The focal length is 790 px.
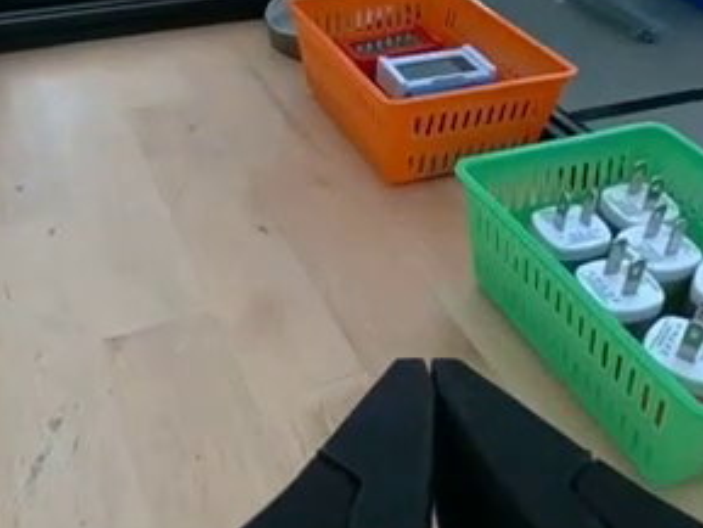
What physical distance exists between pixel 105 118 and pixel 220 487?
280 millimetres

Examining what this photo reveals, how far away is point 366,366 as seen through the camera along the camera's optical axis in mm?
319

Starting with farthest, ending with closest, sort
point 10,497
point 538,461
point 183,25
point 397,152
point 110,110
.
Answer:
point 183,25
point 110,110
point 397,152
point 10,497
point 538,461

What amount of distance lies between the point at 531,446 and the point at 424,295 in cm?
27.8

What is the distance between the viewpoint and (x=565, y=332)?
29.3 cm

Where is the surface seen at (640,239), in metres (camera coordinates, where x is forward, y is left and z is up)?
(0.328, -0.121, 0.010)

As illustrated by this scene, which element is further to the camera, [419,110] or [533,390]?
[419,110]

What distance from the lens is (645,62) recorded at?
265.2 cm

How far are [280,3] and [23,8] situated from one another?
0.187m

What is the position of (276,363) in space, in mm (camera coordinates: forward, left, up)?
(318, 30, -40)

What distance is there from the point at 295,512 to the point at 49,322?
0.295 m

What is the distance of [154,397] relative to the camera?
0.990 ft

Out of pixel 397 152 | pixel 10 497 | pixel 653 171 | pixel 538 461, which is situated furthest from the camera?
pixel 397 152

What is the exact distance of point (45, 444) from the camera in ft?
0.927

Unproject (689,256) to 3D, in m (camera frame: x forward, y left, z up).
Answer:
(0.322, -0.138, 0.003)

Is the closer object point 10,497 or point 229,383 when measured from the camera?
point 10,497

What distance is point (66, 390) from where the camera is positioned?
30.4 centimetres

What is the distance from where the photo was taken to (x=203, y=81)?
51.5cm

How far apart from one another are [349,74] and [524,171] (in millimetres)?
118

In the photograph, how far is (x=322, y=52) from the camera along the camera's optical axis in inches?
17.59

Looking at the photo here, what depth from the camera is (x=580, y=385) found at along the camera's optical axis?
297mm

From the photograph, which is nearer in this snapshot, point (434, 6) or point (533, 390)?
point (533, 390)

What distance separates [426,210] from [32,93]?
0.270 meters
